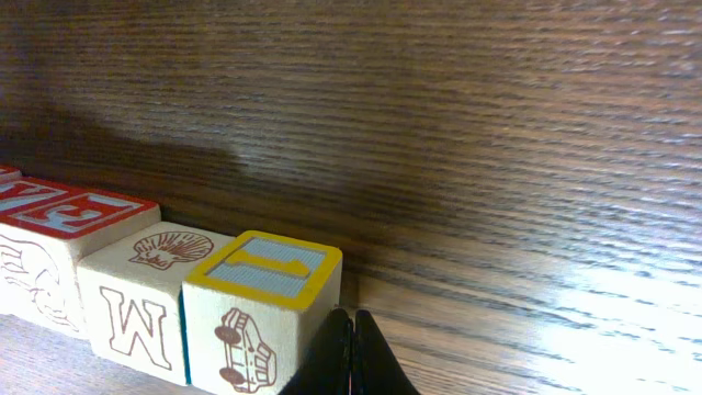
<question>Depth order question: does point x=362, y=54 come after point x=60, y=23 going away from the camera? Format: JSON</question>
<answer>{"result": false}</answer>
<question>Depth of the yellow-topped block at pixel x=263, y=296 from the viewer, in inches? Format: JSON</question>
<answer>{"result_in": 2.9}</answer>
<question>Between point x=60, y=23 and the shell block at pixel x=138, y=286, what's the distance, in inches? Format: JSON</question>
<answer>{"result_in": 3.3}</answer>
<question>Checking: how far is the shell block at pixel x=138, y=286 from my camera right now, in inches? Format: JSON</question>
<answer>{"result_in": 3.2}</answer>
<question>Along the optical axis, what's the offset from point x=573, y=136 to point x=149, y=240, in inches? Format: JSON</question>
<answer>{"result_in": 1.0}</answer>
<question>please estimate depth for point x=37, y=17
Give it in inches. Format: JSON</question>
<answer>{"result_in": 4.2}</answer>
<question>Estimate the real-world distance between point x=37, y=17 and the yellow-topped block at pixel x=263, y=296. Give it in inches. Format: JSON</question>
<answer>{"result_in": 4.4}</answer>
